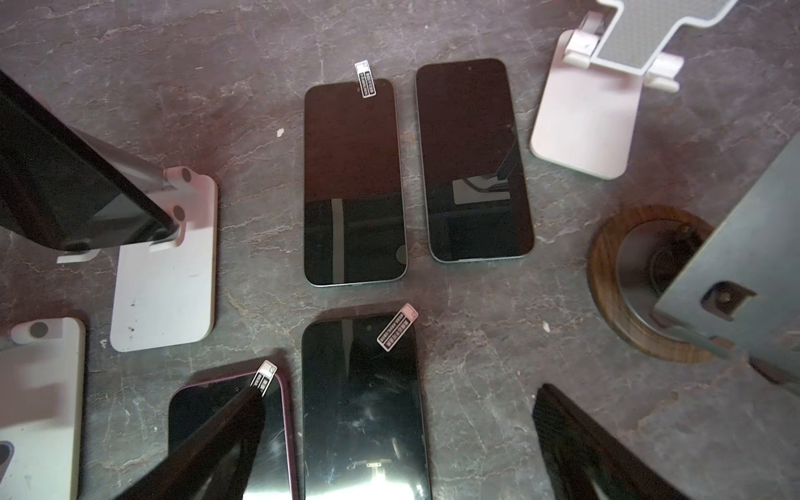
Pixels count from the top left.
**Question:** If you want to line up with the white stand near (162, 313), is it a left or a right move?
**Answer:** left

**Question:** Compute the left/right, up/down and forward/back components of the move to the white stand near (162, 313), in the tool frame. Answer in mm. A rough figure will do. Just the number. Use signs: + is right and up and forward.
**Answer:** [-150, -34, 85]

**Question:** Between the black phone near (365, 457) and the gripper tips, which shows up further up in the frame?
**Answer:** the gripper tips

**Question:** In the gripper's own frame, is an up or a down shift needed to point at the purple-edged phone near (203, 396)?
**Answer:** down

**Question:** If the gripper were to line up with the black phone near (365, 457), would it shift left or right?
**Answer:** left

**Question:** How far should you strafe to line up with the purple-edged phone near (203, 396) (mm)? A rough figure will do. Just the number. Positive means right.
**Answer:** -114

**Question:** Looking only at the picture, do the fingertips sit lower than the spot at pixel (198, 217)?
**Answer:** yes

